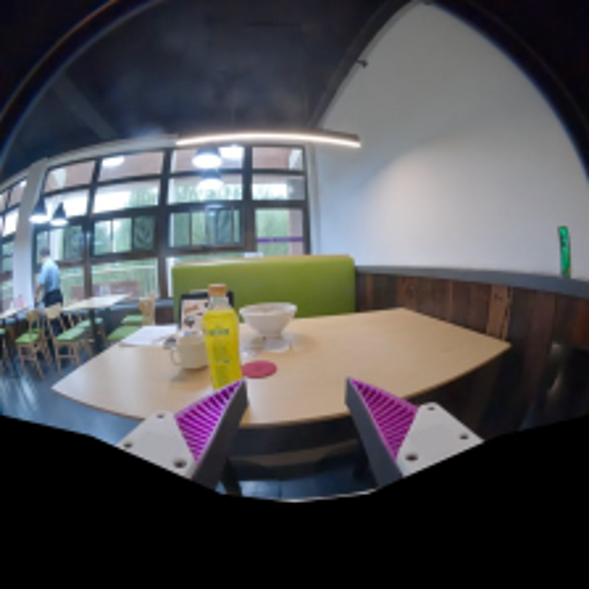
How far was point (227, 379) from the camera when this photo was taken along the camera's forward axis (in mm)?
365

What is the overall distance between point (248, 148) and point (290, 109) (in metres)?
0.955

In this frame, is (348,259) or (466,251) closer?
(466,251)

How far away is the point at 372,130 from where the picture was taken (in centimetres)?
149.1

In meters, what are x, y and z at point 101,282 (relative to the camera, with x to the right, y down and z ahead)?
(-3.072, -0.166, 2.613)

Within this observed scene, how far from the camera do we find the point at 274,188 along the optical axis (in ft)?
10.689

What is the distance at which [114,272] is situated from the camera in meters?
2.679

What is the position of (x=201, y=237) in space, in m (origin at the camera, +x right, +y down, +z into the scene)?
(-1.367, -0.796, 3.054)

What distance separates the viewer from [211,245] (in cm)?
311.3

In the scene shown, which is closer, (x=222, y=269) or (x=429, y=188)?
(x=429, y=188)

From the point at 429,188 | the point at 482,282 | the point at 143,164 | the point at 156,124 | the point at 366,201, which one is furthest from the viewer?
the point at 143,164

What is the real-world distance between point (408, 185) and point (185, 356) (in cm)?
152.5

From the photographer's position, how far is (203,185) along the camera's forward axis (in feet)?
7.779

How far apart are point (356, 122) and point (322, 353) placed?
217.5 cm

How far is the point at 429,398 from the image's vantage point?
0.412 m

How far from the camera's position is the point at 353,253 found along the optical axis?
2.181m

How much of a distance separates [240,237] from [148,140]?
2246 millimetres
